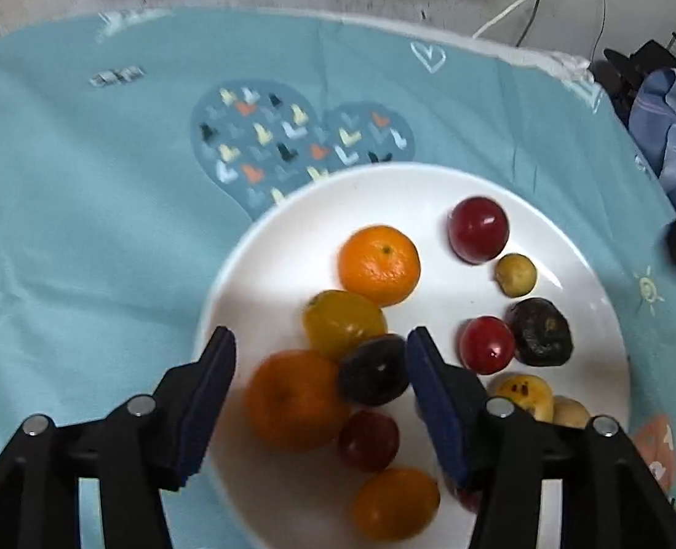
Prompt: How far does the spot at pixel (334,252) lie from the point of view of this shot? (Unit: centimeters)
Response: 21.7 centimeters

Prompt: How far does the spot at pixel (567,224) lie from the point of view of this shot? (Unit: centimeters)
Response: 26.7 centimeters

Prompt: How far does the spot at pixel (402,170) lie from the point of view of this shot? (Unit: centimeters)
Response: 22.9 centimeters

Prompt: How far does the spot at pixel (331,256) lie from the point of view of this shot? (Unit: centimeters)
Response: 21.6 centimeters

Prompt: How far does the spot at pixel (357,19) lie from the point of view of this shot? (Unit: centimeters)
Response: 37.1 centimeters

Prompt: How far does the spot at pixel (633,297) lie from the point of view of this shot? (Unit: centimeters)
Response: 24.7 centimeters

